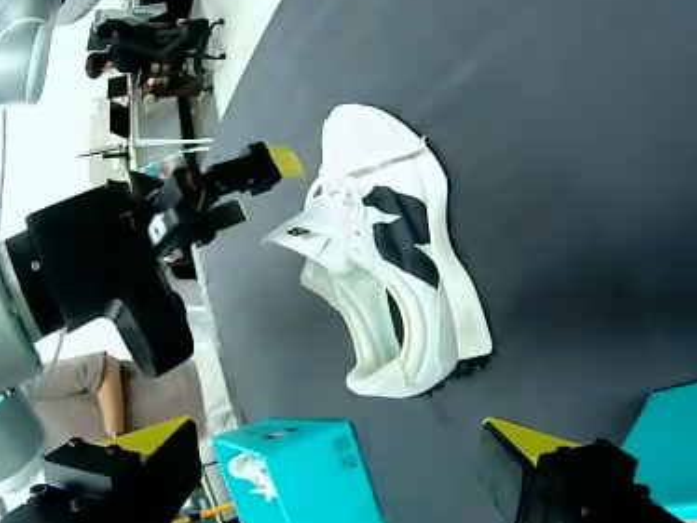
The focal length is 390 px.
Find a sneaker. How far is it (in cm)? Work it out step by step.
Position in the image: (369, 235)
Endpoints: (309, 290), (446, 213)
Size in the image = √((446 - 309)² + (290 - 213)²) = 157 px
Physical size ≈ 13.9 cm
Depth = focal length × physical size / size in the image = 390 × 13.9 / 157 = 34.5 cm
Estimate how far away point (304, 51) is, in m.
0.49
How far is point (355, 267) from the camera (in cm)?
32.1
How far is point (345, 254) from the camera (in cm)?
31.5
